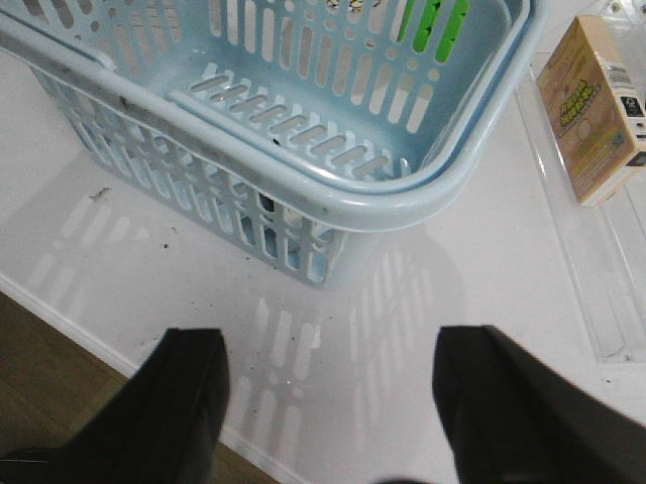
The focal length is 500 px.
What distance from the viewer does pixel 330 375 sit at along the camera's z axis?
36.4 centimetres

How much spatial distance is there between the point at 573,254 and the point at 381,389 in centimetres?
20.9

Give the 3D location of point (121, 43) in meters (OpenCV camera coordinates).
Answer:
(-0.162, -0.152, 0.408)

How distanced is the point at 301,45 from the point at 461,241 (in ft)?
0.72

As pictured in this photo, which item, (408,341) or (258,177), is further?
(408,341)

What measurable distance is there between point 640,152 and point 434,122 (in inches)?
6.09

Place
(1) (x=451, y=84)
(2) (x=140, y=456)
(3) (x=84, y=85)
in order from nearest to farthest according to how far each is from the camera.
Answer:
(2) (x=140, y=456) → (3) (x=84, y=85) → (1) (x=451, y=84)

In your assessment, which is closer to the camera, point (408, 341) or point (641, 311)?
point (408, 341)

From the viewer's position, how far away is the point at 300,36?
0.43 meters

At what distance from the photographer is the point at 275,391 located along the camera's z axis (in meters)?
0.35

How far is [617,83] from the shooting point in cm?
40.9

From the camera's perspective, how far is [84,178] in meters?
0.42

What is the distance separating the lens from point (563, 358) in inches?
15.16

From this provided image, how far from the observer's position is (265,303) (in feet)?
1.26

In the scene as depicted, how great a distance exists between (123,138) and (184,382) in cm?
28.3

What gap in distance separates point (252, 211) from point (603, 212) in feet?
1.08

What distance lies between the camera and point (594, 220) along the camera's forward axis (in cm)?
44.8

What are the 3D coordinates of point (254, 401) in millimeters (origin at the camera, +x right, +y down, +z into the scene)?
(-46, 121, 350)

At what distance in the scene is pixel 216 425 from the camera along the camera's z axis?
10.2 centimetres

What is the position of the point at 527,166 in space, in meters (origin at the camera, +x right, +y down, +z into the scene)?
(0.195, -0.060, 0.470)

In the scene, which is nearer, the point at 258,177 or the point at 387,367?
the point at 258,177

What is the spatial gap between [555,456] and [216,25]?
1.578 ft

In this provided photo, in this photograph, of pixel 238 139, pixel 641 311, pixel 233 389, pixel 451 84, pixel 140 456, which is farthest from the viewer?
pixel 641 311
